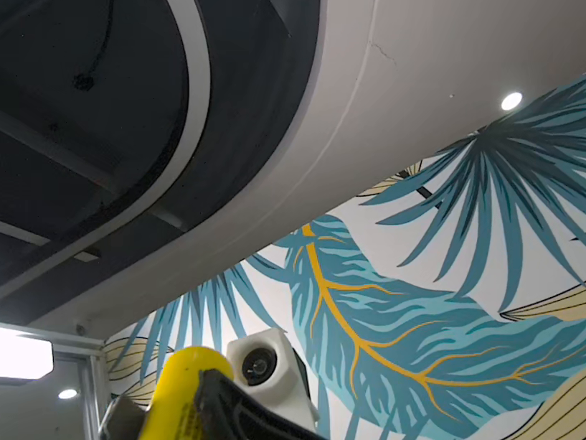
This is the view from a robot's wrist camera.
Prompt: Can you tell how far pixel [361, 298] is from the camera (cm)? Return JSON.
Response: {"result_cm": 67.2}

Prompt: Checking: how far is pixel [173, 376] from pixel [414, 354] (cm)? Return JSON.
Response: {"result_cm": 51.7}

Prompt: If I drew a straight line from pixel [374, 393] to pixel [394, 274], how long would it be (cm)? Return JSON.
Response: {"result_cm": 15.2}

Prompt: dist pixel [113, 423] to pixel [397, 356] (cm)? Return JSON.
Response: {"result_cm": 53.1}

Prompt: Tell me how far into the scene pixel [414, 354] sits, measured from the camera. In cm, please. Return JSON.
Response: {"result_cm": 62.0}

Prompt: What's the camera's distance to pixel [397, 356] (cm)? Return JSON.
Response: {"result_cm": 62.8}

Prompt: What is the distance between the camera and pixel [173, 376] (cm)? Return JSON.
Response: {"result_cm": 15.8}

